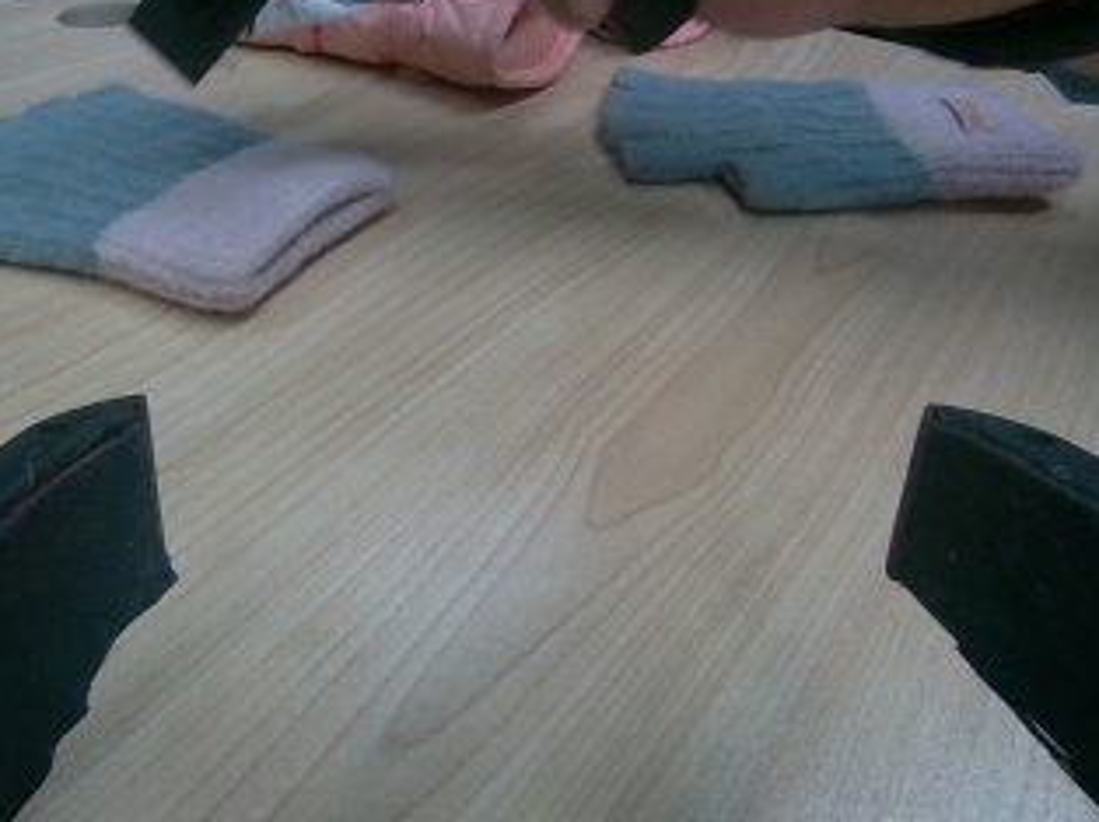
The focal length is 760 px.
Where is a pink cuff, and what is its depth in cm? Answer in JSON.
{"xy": [239, 222], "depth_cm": 21.9}
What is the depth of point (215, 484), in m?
0.164
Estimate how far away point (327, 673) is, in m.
0.132
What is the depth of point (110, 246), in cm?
21.5
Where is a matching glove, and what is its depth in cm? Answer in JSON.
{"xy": [834, 141], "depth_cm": 27.2}
